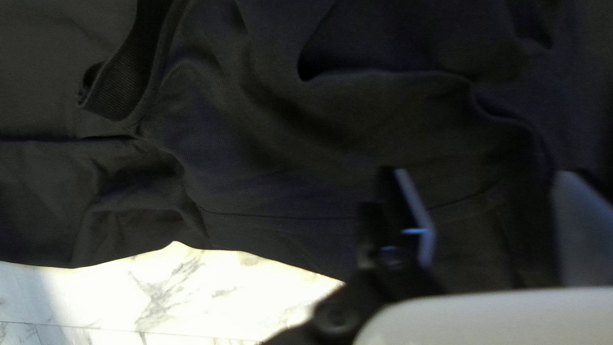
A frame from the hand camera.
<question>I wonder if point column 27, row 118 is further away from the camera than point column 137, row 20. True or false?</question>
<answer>true</answer>
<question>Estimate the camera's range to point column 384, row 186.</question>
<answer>The depth is 0.146 m.</answer>
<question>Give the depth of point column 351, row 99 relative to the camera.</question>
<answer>0.204 m, roughly.</answer>
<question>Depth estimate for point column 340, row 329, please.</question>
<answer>The depth is 0.095 m.</answer>
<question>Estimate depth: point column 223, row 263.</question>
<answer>About 0.298 m.</answer>
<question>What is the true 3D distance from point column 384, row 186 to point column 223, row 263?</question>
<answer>Best guess: 0.182 m.</answer>
